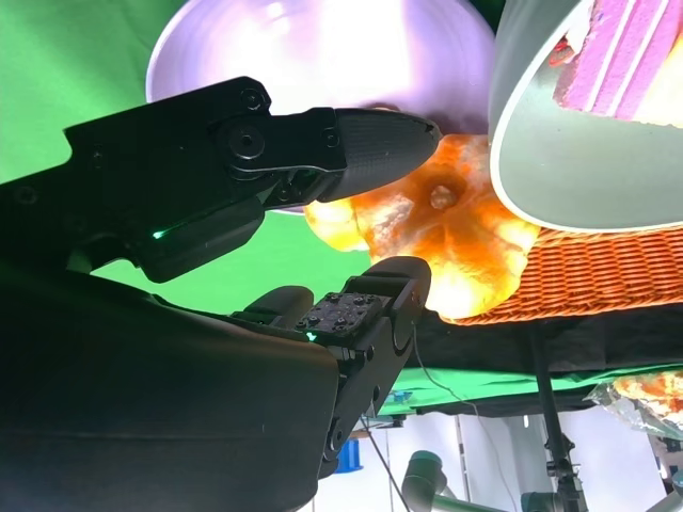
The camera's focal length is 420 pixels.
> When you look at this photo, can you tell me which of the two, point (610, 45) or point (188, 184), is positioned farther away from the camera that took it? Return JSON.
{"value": "point (610, 45)"}
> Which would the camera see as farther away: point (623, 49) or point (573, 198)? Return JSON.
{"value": "point (573, 198)"}
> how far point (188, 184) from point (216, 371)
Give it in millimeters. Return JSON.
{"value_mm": 34}
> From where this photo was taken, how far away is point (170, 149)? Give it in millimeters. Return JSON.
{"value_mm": 73}
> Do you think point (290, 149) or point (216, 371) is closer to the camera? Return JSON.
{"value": "point (216, 371)"}
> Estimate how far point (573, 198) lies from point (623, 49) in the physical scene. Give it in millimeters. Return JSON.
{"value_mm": 80}
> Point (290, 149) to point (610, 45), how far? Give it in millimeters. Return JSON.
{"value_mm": 161}
